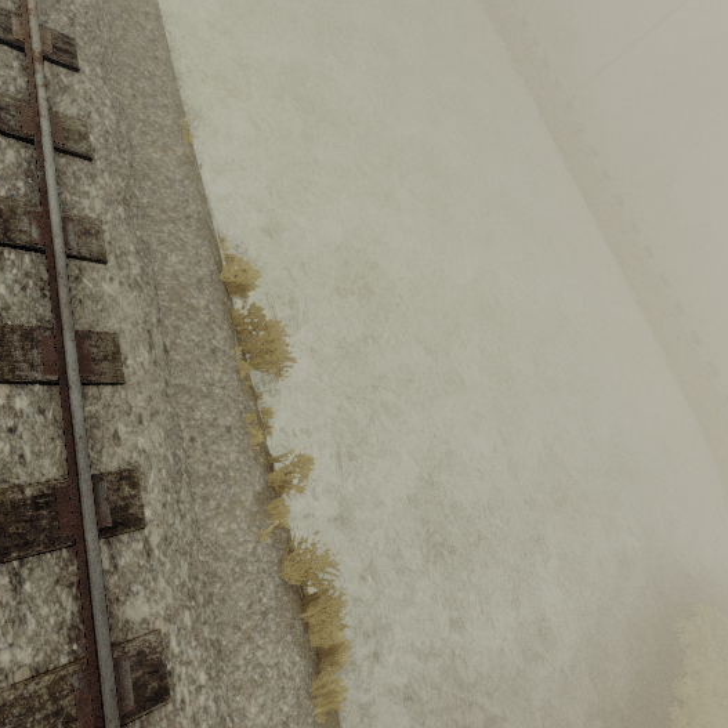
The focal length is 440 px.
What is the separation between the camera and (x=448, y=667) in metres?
6.58

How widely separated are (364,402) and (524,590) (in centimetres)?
488

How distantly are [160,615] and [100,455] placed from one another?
59.6 inches

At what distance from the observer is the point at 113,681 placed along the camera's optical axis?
3051mm

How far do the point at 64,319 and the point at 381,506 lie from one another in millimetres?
5256

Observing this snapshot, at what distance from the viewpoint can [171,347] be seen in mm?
4942

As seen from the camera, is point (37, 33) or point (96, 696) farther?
point (37, 33)

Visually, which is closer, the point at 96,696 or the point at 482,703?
the point at 96,696

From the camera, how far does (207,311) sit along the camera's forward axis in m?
5.49

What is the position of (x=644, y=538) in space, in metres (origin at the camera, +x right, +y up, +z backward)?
(8.20, -5.16, -13.39)

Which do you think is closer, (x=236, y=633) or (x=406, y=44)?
(x=236, y=633)

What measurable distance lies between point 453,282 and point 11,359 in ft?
35.7

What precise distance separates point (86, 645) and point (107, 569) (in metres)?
0.56

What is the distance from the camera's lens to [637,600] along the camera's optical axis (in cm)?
1142

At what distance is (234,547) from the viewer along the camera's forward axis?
445 centimetres

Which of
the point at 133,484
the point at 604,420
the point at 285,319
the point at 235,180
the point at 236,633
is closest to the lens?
the point at 133,484

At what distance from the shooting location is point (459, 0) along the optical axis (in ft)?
96.8

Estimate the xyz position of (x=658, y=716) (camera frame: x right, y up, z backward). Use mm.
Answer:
(6365, -7681, -9719)

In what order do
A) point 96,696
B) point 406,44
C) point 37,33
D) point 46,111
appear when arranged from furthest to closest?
point 406,44, point 37,33, point 46,111, point 96,696

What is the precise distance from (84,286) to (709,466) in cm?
2688
